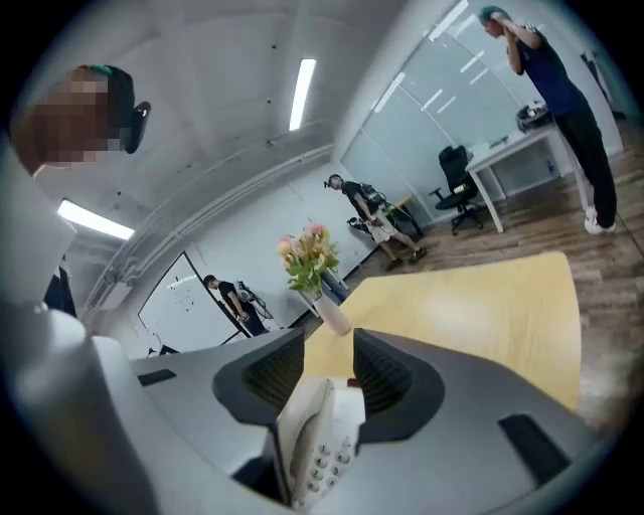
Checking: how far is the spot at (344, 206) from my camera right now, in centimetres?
~372.6 cm
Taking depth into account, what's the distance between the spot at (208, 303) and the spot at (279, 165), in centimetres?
~284.0 cm
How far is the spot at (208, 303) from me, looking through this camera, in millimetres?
~1185 mm
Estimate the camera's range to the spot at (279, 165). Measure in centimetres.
~282.2 cm
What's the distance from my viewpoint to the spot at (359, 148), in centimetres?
~293.4 cm
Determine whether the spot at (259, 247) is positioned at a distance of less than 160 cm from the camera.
No
